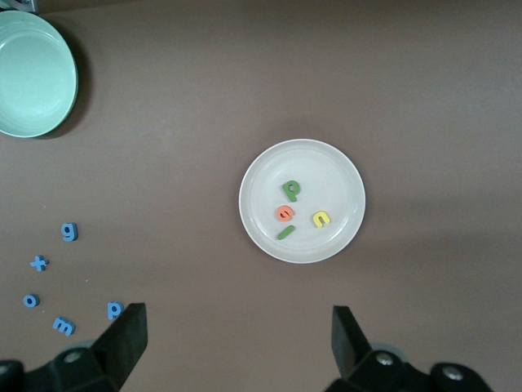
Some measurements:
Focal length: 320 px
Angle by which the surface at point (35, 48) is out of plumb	88°
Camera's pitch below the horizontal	80°
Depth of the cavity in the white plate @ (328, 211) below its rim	2 cm
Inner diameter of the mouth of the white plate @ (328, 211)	19 cm
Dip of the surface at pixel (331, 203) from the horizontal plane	2°
